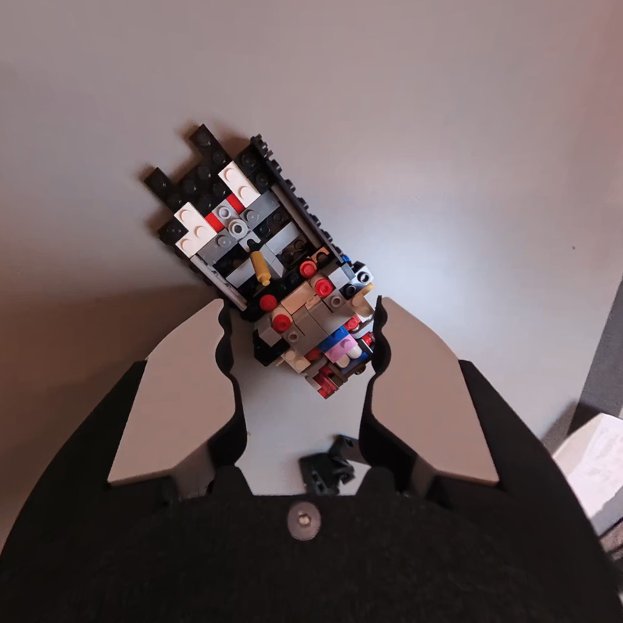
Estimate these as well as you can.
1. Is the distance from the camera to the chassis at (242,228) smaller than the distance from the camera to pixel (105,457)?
No
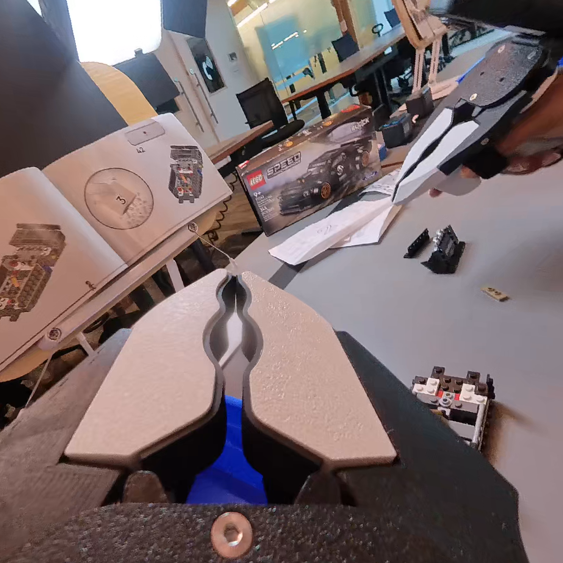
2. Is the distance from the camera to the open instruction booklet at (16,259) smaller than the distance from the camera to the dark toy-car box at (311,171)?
Yes
